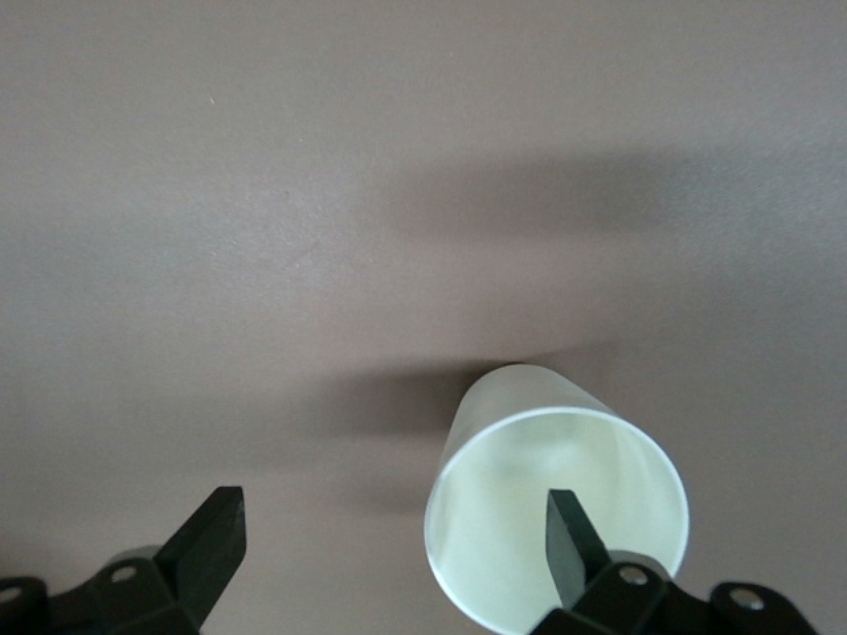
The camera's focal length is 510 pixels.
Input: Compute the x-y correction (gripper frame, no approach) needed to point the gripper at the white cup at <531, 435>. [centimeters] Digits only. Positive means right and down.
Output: (5.6, -0.7)
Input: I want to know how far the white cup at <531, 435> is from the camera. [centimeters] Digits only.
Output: 22.8
